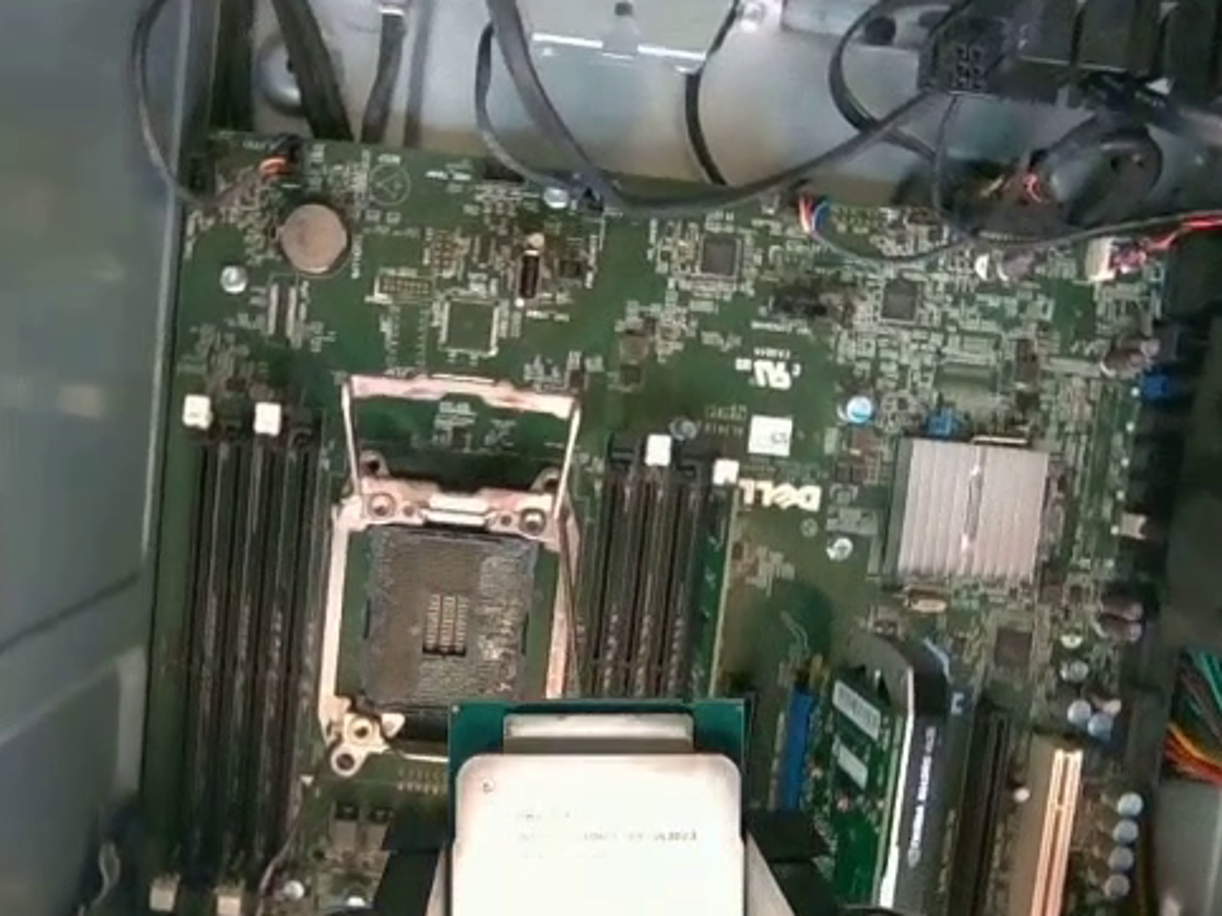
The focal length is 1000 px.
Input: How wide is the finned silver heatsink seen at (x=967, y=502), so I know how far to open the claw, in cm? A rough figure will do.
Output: Around 5 centimetres across.
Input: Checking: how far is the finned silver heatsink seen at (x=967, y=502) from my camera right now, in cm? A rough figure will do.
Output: Estimated at 31 centimetres.
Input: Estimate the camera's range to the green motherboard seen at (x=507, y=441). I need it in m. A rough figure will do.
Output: It's 0.32 metres away.
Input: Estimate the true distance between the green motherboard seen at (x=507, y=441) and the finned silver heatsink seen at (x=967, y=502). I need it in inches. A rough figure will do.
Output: roughly 6 inches
